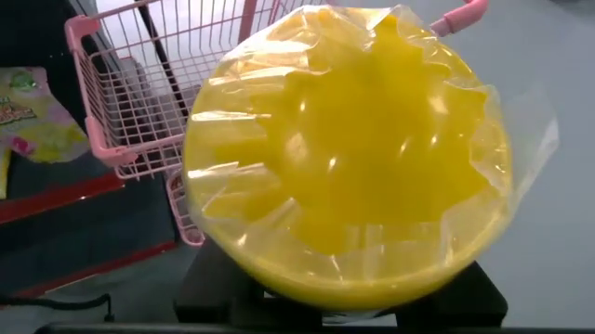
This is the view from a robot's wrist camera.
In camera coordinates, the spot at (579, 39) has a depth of 1.998 m.
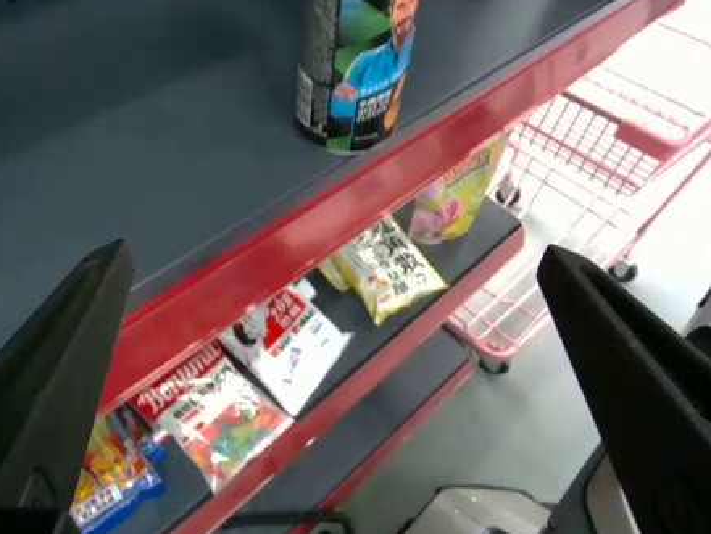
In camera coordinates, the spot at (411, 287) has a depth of 0.772 m.
